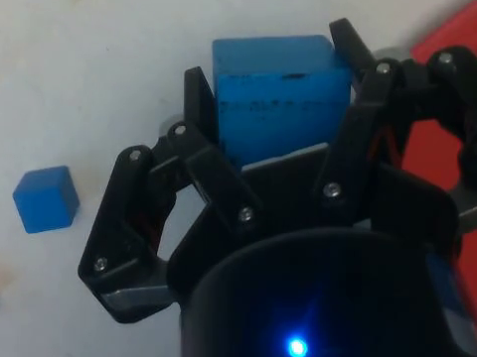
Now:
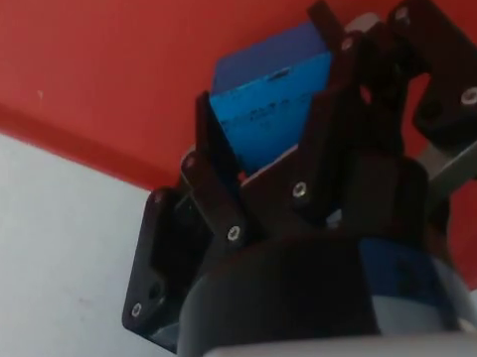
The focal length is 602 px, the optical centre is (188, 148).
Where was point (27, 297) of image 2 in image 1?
out of view
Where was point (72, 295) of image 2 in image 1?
out of view
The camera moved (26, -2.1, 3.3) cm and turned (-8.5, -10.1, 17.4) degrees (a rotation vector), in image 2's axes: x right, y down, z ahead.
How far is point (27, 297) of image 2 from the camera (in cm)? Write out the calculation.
Match in image 1: out of view, so can't triangulate
Depth by eye ~ 42.4 cm
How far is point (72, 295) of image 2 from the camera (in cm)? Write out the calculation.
Match in image 1: out of view, so can't triangulate
Depth by eye ~ 42.2 cm
